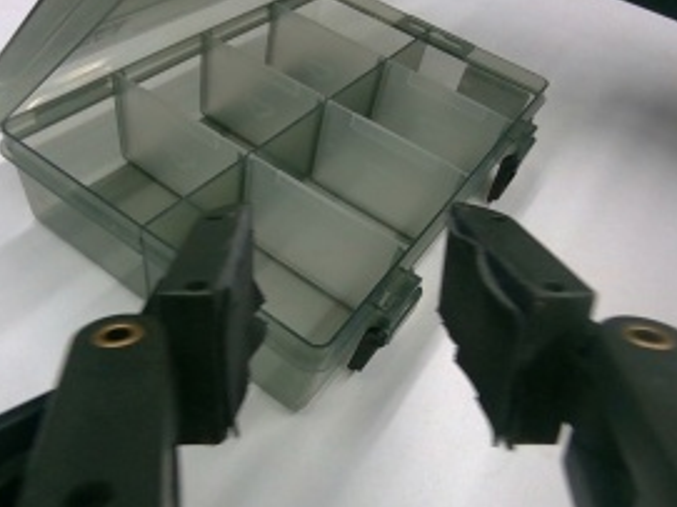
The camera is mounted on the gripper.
| the spot at pixel 11,268 distance from lens | 7 inches |
| range offset the spot at pixel 393,108 behind the spot at pixel 428,231 | 3 inches |
| the spot at pixel 173,368 distance from the spot at pixel 423,300 | 6 inches |
| line length the spot at pixel 548,460 to the spot at pixel 101,98 | 8 inches |
